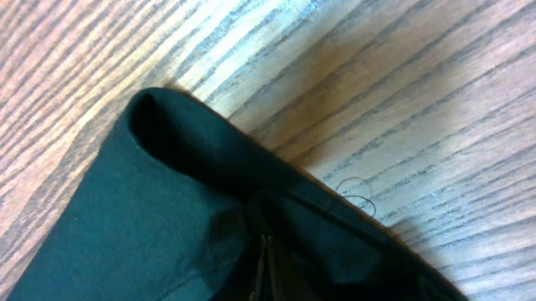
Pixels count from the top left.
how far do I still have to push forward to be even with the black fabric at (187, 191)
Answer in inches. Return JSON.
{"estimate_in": 1.1}

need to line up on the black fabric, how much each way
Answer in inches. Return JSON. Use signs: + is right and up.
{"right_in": -1.4, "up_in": 0.2}

